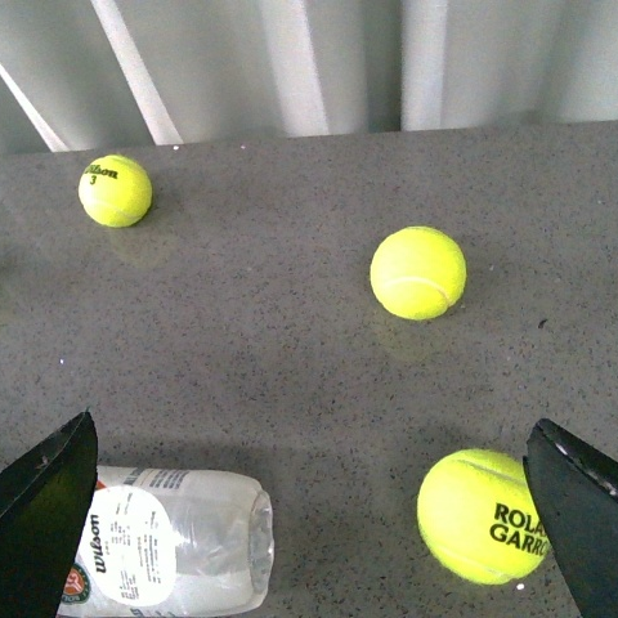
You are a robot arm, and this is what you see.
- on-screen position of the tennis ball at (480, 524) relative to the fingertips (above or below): Below.
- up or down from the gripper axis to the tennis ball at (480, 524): Down.
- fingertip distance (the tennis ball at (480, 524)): 196mm.
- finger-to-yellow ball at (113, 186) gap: 424mm.
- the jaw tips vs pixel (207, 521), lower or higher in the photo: Higher.
